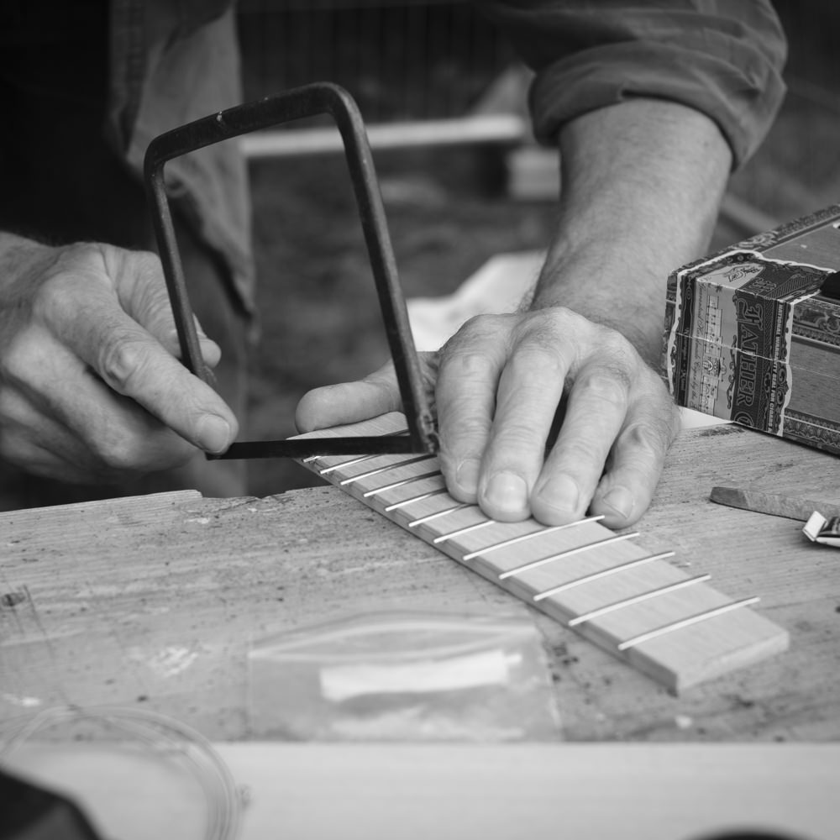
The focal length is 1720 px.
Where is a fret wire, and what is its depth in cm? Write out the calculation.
Position in the image: (602, 574)
Edges: (532, 598), (673, 552)
Size in pixels = √((673 - 532)² + (598 - 552)²) = 148 px
True size ≈ 6.6 cm
Depth = focal length · true size / size in pixels = 1720 · 6.6 / 148 = 76.7 cm
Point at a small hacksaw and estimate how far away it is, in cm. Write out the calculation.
Position in the image: (371, 238)
Edges: (235, 107), (379, 452)
Size in pixels = √((379 - 235)² + (452 - 107)²) = 374 px
True size ≈ 16.7 cm
Depth = focal length · true size / size in pixels = 1720 · 16.7 / 374 = 76.8 cm
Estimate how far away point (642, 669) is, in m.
0.717
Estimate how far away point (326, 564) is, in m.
0.794
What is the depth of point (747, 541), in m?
0.800
